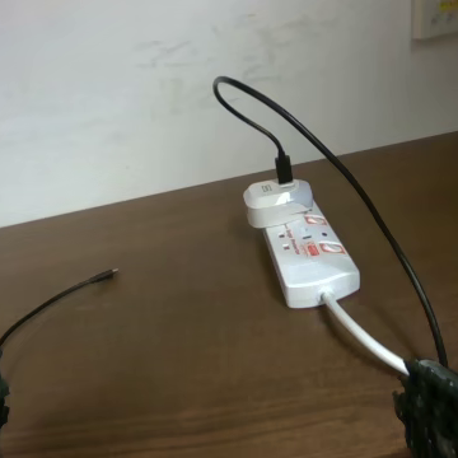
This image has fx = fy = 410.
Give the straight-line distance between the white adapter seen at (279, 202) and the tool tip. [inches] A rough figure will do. 13 in.
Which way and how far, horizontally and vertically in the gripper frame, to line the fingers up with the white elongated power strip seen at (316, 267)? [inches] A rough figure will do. 4 in right; 4 in down.
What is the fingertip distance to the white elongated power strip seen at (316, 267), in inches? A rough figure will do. 11 in.
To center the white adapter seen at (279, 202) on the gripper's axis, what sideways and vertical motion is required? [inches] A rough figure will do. 3 in right; 3 in down.
